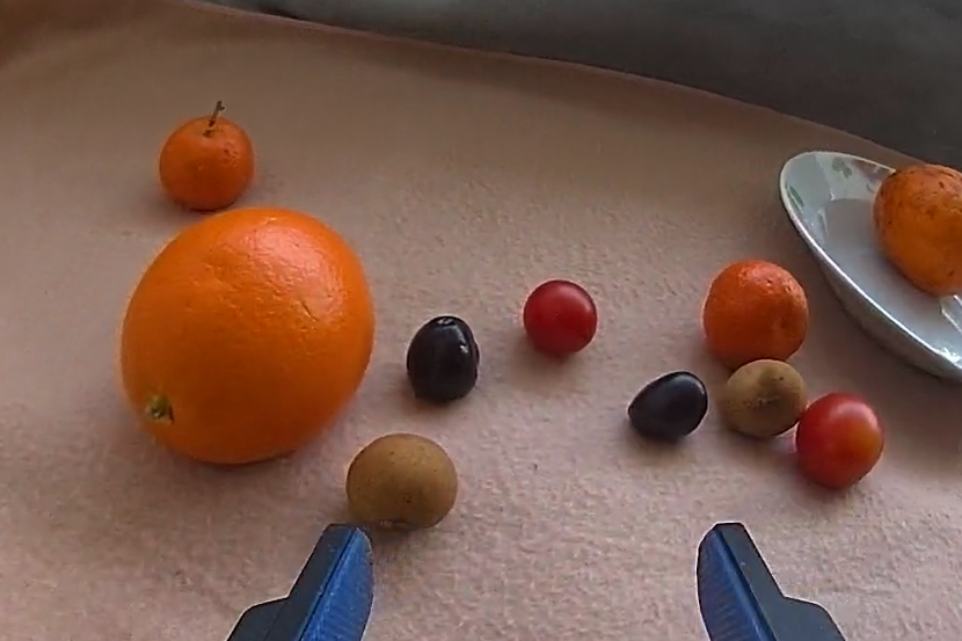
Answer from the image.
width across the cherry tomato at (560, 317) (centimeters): 2.5
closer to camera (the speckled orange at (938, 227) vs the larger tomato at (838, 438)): larger tomato
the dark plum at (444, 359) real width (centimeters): 2.2
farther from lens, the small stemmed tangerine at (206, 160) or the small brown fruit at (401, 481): small stemmed tangerine
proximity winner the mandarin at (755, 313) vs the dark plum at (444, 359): dark plum
